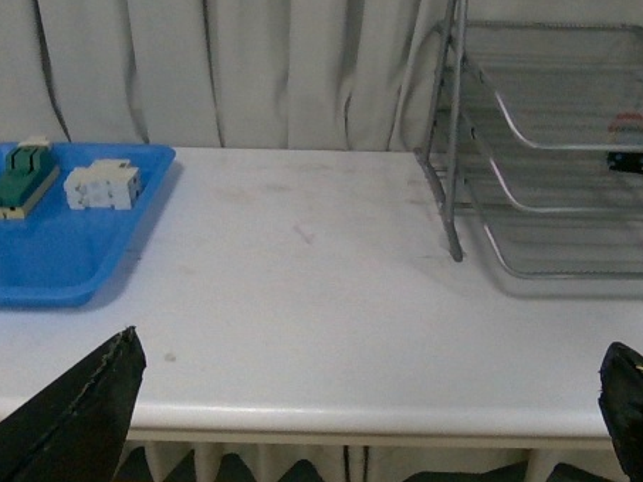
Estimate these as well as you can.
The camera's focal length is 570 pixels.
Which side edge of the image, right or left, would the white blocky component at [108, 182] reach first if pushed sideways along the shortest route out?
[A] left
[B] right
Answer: [A]
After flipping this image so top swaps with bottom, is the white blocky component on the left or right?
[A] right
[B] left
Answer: [B]
